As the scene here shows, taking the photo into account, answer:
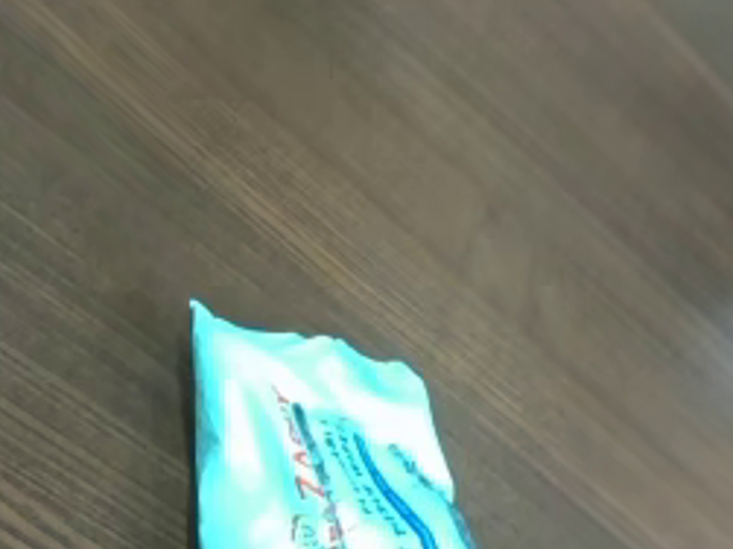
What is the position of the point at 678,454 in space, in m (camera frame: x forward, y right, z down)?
(0.399, 0.122, 0.072)

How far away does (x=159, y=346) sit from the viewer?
249 millimetres

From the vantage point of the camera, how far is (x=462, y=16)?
0.46m

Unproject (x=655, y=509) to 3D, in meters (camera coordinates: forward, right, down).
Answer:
(0.369, 0.105, 0.088)

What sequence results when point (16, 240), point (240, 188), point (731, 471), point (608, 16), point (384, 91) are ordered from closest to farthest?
point (16, 240), point (240, 188), point (384, 91), point (731, 471), point (608, 16)

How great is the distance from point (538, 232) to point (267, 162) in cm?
14.0

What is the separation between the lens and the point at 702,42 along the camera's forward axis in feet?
2.09

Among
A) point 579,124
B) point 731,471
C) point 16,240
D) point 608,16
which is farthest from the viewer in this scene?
point 608,16

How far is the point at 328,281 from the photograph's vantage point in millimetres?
307

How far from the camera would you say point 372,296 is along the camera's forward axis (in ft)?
1.04

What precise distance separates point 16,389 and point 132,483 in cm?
3.7

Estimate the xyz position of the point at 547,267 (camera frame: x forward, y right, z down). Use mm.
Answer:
(399, 70, -2)

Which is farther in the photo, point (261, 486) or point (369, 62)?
point (369, 62)

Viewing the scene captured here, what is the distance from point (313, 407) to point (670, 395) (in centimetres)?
22.6

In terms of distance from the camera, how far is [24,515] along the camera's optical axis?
201 mm

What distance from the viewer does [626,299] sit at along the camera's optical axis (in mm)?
430

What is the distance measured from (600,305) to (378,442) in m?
0.20

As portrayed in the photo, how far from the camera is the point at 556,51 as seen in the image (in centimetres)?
50.2

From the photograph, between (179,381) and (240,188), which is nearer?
(179,381)

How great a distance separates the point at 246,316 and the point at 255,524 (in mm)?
83

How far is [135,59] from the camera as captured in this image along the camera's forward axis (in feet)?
0.97

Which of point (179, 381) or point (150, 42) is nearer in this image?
point (179, 381)

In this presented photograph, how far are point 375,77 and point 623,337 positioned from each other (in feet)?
0.48
